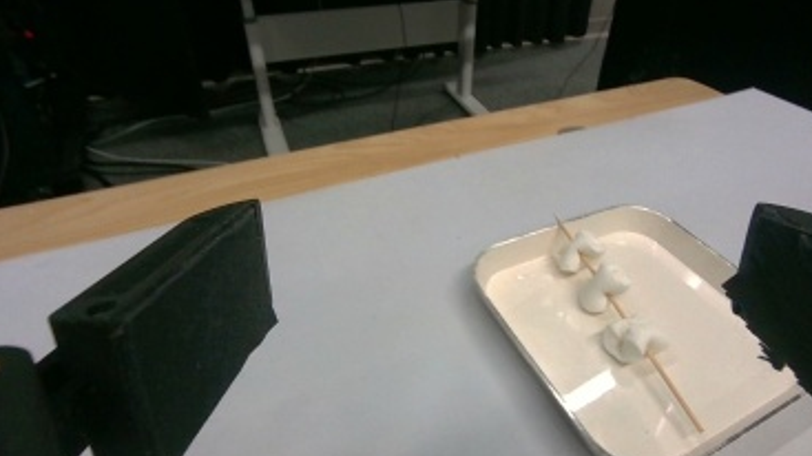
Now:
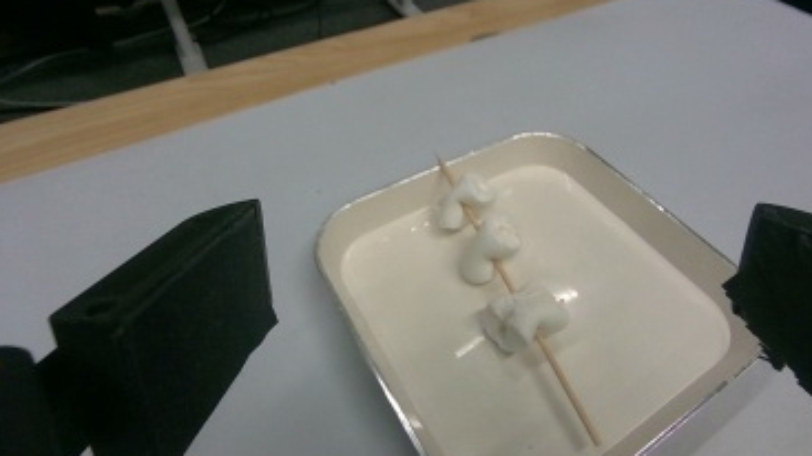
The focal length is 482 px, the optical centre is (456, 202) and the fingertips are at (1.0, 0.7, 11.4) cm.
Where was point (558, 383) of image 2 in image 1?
[666, 387]
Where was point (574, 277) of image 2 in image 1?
[668, 315]
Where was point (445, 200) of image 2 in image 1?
[566, 249]
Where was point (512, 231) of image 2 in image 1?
[624, 273]
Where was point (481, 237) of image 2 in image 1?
[599, 277]
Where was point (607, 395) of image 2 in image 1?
[704, 399]
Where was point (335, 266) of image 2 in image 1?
[484, 291]
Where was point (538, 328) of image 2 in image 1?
[648, 346]
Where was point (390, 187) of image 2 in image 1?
[523, 236]
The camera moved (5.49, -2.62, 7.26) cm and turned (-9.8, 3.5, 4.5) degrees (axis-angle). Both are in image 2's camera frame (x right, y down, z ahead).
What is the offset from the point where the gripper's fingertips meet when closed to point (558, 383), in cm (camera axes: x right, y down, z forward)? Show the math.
Match in image 1: (666, 387)
Lens distortion: small
Corrected for the turn = (666, 387) rotated by (9.8, -3.5, -4.5) degrees = (633, 280)
Parallax in y = 280 - 383 = -103 px
Pixels from centre = 280 - 202 = 78 px
Depth = (focal length × move down - pixels from centre × move ahead) / parallax = (482 × (-2.62) - 78 × 7.26) / (-103) = (-1262.84 - 566.28) / (-103) = -1829.12 / (-103) = 17.8 cm
Right of the camera = (x - centre x) × depth / focal length = (558 - 456) × 17.8 / 482 = 3.8 cm
Down from the camera = (y - centre y) × depth / focal length = (383 - 202) × 17.8 / 482 = 6.7 cm
Offset = (right, down, depth) - fingertips = (3.8, 6.7, 17.8) - (1.0, 0.7, 11.4) = (2.8, 6.0, 6.4) cm
Between the fingers? no
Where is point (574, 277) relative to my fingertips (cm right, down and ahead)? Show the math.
Match in image 1: (668, 315)
Lens distortion: small
Corrected for the turn = (668, 315) rotated by (9.8, -3.5, -4.5) degrees = (634, 214)
Parallax in y = 214 - 277 = -63 px
Pixels from centre = 214 - 202 = 12 px
Depth = (focal length × move down - pixels from centre × move ahead) / parallax = (482 × (-2.62) - 12 × 7.26) / (-63) = (-1262.84 - 87.12) / (-63) = -1349.96 / (-63) = 21.4 cm
Right of the camera = (x - centre x) × depth / focal length = (574 - 456) × 21.4 / 482 = 5.2 cm
Down from the camera = (y - centre y) × depth / focal length = (277 - 202) × 21.4 / 482 = 3.3 cm
Offset = (right, down, depth) - fingertips = (5.2, 3.3, 21.4) - (1.0, 0.7, 11.4) = (4.2, 2.6, 10.0) cm
Between the fingers? no
